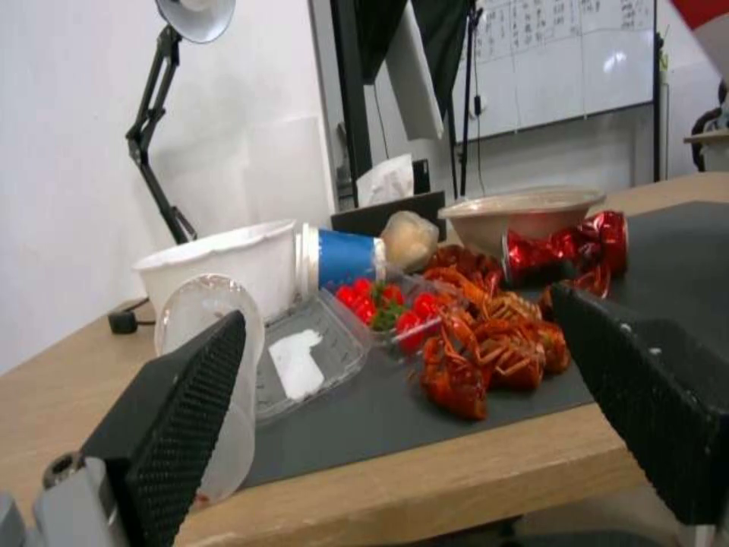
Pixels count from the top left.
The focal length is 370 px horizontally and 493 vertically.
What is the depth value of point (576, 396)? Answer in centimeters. 24.3 centimeters.
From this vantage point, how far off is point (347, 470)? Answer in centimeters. It's roughly 22.6 centimeters from the lens.
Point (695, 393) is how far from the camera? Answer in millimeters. Depth: 73 millimeters.
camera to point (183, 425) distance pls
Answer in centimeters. Its depth is about 8.5 centimeters.
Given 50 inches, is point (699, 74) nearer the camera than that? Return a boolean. false
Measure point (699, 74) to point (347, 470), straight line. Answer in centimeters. Straight line: 358.2 centimeters.
